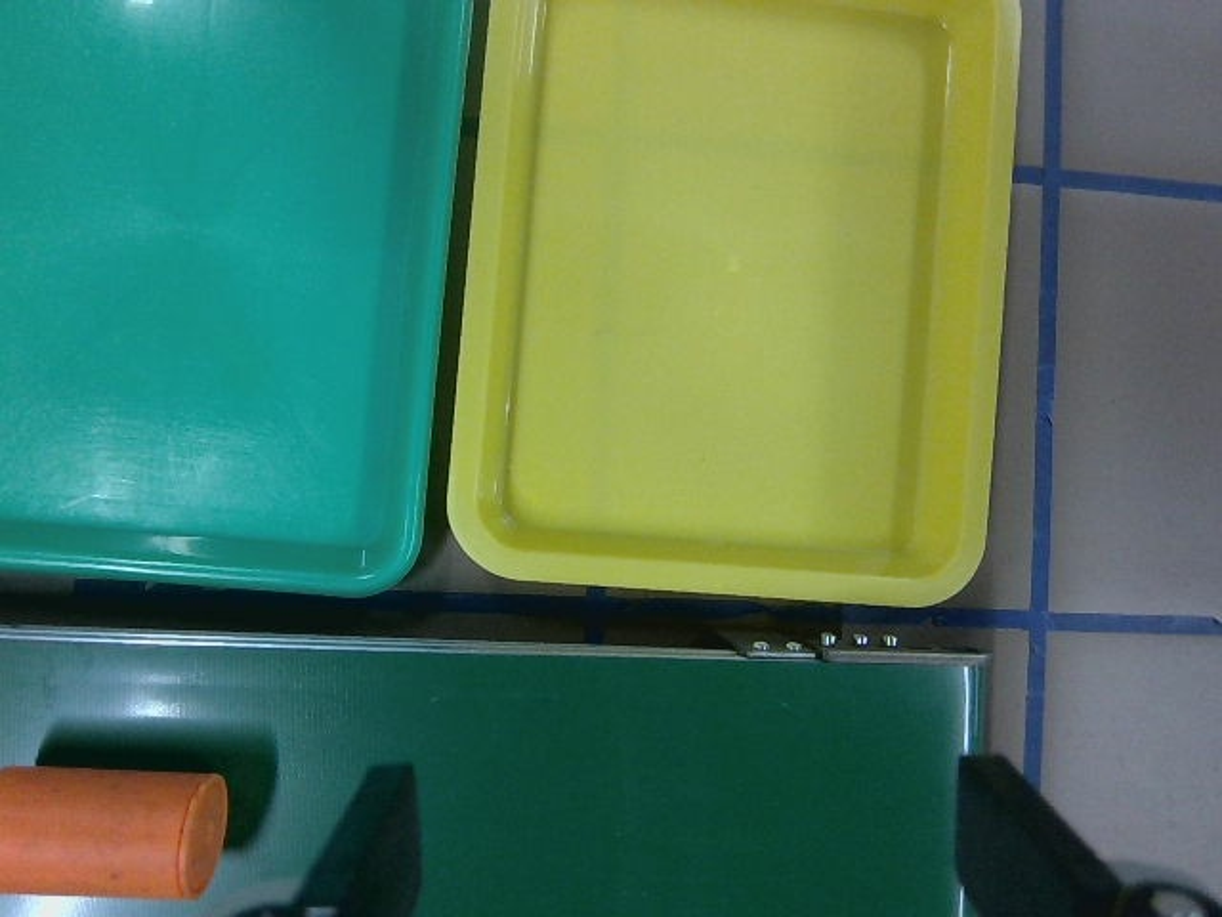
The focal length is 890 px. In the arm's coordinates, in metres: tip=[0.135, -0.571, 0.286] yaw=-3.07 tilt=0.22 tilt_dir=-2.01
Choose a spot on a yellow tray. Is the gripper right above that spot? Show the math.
Yellow tray: at (732, 325)
Going straight down, the gripper lands at: (580, 621)
Gap right in the picture ≈ 0.080 m
Gap up in the picture ≈ 0.148 m
Picture right, in the arm's axes = (cos(yaw), sin(yaw)) = (cos(-3.07), sin(-3.07)) = (-0.997, -0.072)
Picture up, in the arm's axes = (-sin(yaw), cos(yaw)) = (0.072, -0.997)
Move = gap right × picture right + gap up × picture up = 0.080 × (-0.997, -0.072) + 0.148 × (0.072, -0.997) = (-0.069, -0.153) m
Goal = tip + move = (0.135, -0.571) + (-0.069, -0.153) = (0.066, -0.724) m
Distance to move = √((-0.069)² + (-0.153)²) = 0.168 m
Lined up (within 0.02 m)? 0.168 ≥ 0.02, so no
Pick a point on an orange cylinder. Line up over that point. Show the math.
Orange cylinder: at (83, 831)
Going straight down, the gripper lands at: (580, 621)
Gap right in the picture ≈ -0.196 m
Gap up in the picture ≈ -0.066 m
Picture right, in the arm's axes = (cos(yaw), sin(yaw)) = (cos(-3.07), sin(-3.07)) = (-0.997, -0.072)
Picture up, in the arm's axes = (-sin(yaw), cos(yaw)) = (0.072, -0.997)
Move = gap right × picture right + gap up × picture up = -0.196 × (-0.997, -0.072) + (-0.066) × (0.072, -0.997) = (0.191, 0.080) m
Goal = tip + move = (0.135, -0.571) + (0.191, 0.080) = (0.326, -0.491) m
Distance to move = √(0.191² + 0.080²) = 0.207 m
Lined up to begin with (within 0.02 m)? 0.207 ≥ 0.02, so no
